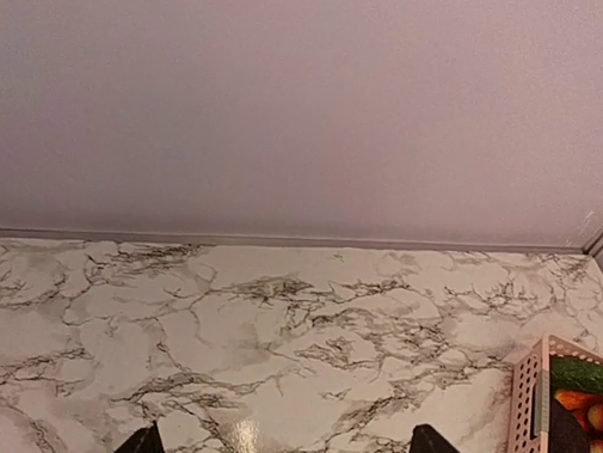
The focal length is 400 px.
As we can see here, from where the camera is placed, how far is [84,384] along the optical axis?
13.71 inches

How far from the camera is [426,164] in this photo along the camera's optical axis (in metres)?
0.522

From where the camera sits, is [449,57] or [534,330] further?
[534,330]

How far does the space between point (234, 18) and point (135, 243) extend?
0.302 m

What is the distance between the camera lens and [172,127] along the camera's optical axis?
0.423 m

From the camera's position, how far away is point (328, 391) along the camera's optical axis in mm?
413

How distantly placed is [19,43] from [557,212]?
845 millimetres

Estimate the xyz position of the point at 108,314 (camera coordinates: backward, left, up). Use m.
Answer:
(-0.410, 0.217, -0.099)

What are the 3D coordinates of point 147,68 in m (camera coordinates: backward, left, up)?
(-0.368, 0.154, 0.161)

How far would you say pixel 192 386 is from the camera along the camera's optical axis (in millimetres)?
381

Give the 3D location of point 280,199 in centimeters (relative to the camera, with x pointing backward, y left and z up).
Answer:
(-52.4, 2.8, 3.6)

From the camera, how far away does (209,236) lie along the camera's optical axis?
0.535 metres

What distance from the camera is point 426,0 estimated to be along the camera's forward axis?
1.191 feet

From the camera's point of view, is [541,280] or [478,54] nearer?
[478,54]

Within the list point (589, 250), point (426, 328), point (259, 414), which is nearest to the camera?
point (259, 414)

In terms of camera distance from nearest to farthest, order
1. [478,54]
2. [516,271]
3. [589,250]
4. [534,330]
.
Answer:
[478,54], [534,330], [516,271], [589,250]

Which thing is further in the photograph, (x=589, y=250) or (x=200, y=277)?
(x=589, y=250)

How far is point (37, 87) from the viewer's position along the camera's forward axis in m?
0.349

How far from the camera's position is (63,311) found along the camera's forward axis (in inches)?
15.64

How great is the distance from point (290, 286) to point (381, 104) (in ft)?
0.808

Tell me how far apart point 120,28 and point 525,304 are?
2.206 feet

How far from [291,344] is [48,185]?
0.359 metres

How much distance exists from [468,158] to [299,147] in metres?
0.243
